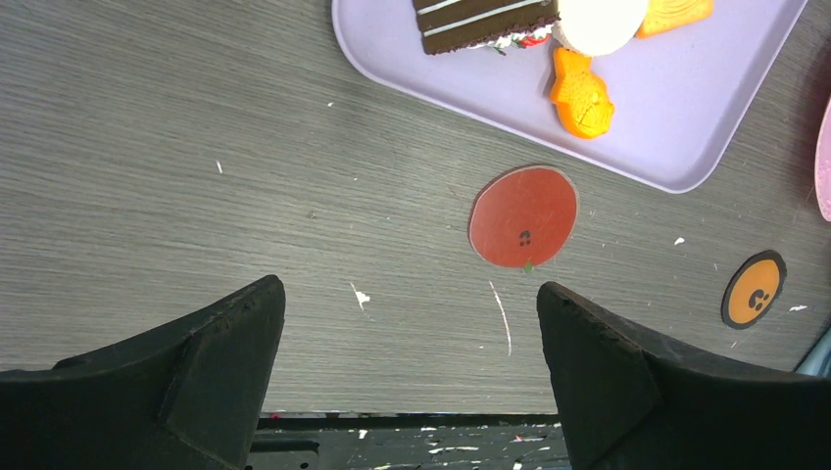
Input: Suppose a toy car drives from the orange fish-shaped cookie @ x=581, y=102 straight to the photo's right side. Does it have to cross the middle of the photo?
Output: no
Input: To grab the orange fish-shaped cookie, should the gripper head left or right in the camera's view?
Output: right
